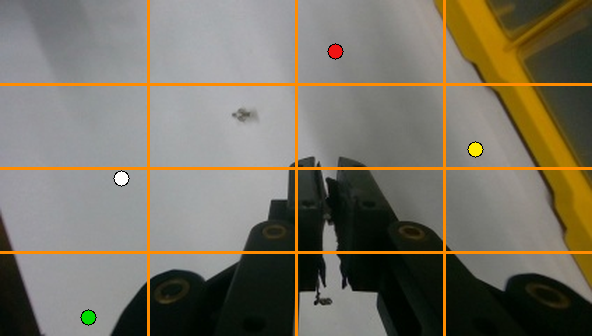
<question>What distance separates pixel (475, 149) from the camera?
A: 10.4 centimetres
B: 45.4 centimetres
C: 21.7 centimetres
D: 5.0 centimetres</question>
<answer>C: 21.7 centimetres</answer>
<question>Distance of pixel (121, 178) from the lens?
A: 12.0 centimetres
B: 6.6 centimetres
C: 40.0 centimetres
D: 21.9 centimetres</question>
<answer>D: 21.9 centimetres</answer>
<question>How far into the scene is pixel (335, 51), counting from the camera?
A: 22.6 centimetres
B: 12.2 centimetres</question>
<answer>A: 22.6 centimetres</answer>
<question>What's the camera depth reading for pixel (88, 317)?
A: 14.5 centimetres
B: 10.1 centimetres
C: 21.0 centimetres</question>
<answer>C: 21.0 centimetres</answer>
